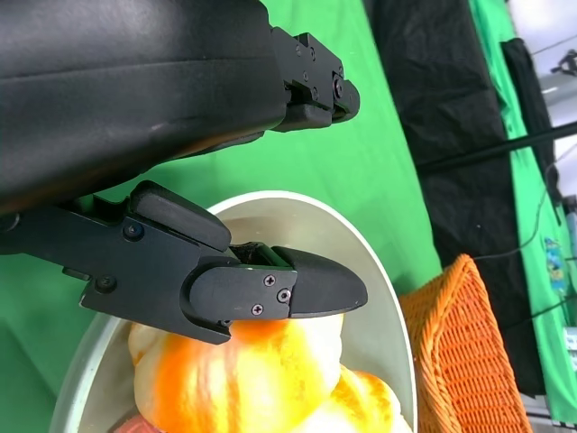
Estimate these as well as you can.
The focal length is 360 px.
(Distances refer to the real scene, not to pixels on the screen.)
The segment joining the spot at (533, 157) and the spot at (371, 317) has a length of 34.1 inches.
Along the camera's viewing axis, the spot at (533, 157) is 34.4 inches out.
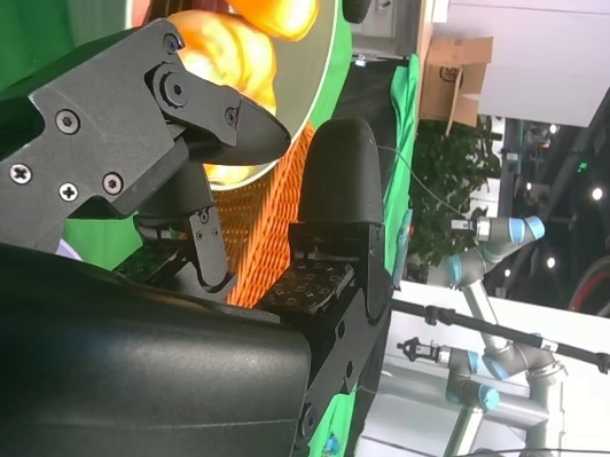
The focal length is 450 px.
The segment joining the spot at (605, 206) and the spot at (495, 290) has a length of 70.2 inches.
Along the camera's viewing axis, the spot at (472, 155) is 195.8 inches out.
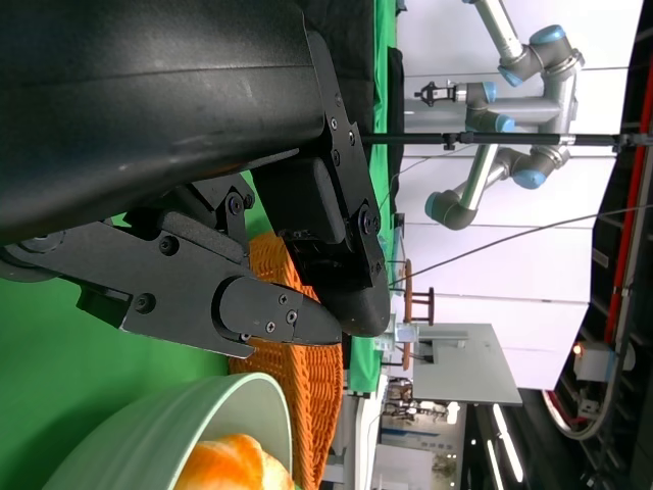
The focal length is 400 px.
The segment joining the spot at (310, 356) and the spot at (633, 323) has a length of 190.8 inches.
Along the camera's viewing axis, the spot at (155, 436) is 6.7 inches out.
